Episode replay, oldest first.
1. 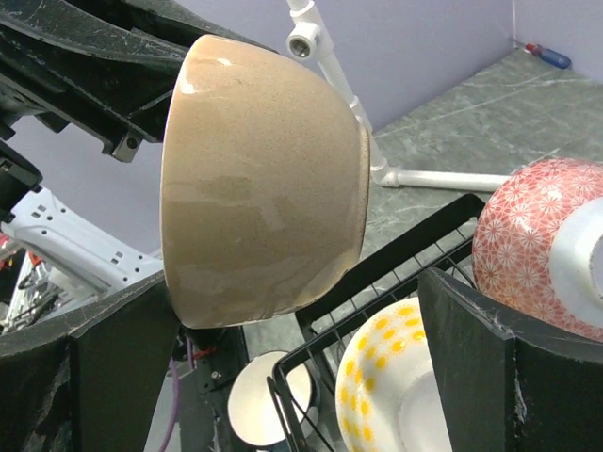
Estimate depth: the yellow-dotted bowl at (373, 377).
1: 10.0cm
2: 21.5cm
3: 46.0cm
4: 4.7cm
2: 21.5cm
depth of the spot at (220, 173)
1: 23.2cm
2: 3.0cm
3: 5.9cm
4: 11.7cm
4: 11.7cm
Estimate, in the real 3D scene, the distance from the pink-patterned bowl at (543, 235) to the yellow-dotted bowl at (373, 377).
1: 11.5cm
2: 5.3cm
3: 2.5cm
1: 11.5cm
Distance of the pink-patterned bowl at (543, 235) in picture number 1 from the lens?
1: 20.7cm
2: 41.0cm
1: 20.7cm
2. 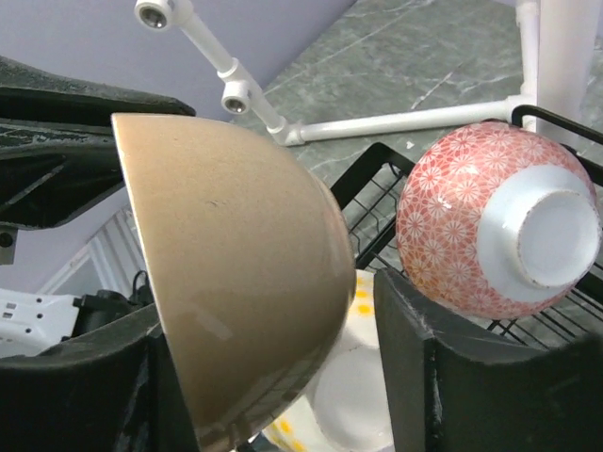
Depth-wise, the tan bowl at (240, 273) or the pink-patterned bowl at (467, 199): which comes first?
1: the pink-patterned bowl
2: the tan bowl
2: the tan bowl
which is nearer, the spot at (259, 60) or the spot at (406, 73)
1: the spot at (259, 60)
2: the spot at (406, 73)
2: the spot at (406, 73)
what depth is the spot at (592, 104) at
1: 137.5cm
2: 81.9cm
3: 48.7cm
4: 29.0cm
3: 48.7cm
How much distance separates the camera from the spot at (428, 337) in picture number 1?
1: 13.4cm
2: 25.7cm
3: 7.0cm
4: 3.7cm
1: 13.4cm
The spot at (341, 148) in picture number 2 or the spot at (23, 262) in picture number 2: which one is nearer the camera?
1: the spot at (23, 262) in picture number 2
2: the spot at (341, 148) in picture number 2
2: the spot at (341, 148) in picture number 2
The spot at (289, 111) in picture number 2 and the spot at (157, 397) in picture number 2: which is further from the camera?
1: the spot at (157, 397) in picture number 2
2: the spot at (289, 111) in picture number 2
2: the spot at (289, 111) in picture number 2
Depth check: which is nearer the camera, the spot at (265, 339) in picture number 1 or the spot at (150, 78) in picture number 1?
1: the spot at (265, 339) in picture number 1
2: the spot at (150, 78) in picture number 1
2: the spot at (150, 78) in picture number 1
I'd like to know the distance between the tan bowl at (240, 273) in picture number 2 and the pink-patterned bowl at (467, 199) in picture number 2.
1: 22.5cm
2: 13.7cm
2: 13.7cm
